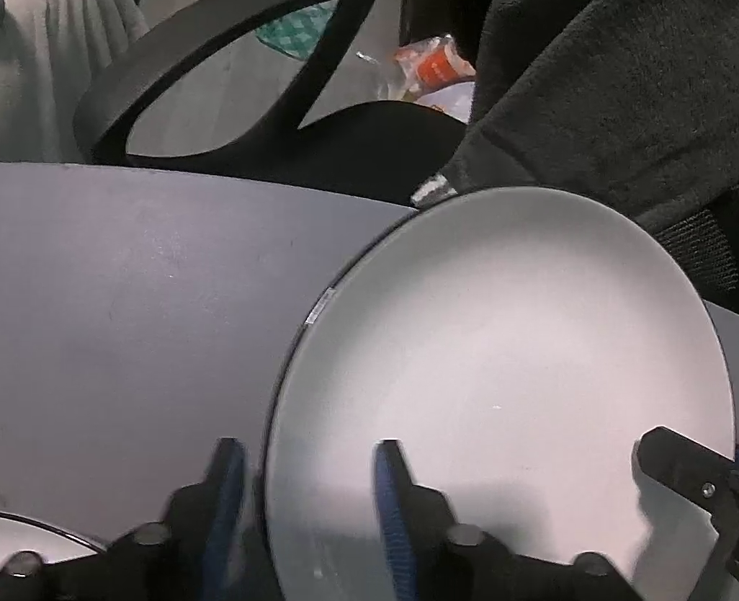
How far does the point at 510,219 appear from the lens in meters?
0.126

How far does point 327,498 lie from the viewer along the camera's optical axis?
0.364 ft

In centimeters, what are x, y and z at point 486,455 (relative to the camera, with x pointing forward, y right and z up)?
(13.1, 3.8, -4.7)

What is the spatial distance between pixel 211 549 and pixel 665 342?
15.3cm

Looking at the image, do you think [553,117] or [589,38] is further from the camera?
[553,117]

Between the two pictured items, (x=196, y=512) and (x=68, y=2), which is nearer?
(x=196, y=512)

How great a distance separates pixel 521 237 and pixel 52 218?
6.17 inches

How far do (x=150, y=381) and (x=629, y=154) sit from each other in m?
0.375

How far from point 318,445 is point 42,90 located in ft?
2.355

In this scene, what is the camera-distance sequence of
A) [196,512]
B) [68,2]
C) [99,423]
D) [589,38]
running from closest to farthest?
[196,512], [99,423], [589,38], [68,2]

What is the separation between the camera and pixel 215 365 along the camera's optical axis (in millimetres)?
130

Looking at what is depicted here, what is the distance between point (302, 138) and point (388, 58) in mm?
764

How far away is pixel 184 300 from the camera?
13.3 centimetres

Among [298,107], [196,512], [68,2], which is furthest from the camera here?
[68,2]

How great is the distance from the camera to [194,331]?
13.1 centimetres

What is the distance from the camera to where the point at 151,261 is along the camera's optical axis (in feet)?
0.437

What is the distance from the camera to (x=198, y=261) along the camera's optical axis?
13.7cm

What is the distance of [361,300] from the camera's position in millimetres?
116

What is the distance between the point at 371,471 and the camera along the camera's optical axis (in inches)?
4.61

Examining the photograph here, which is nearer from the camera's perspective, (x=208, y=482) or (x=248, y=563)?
(x=208, y=482)

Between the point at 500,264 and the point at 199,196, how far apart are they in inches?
3.92

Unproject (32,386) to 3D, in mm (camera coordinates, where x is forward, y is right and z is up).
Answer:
(114, -109, -27)

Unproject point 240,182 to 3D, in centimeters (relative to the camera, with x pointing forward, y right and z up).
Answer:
(14.6, -4.3, 4.1)
